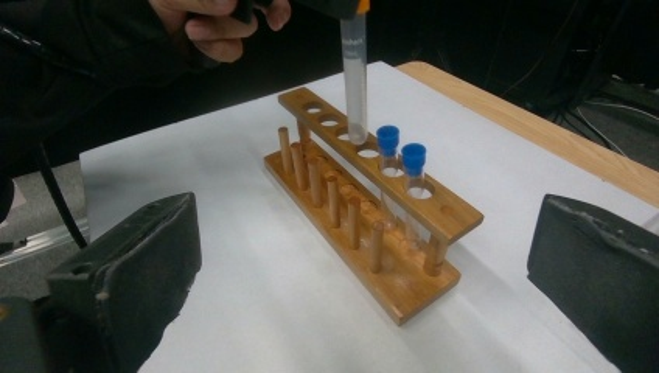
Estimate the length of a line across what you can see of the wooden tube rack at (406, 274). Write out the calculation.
Actual size ≈ 25.0 cm
Opposite edges: (289, 91), (453, 285)
Apparent size = sqrt((453 - 289)^2 + (285 - 91)^2) = 254 px
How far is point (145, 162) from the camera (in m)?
0.429
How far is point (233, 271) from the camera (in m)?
0.305
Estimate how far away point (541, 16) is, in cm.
126.1
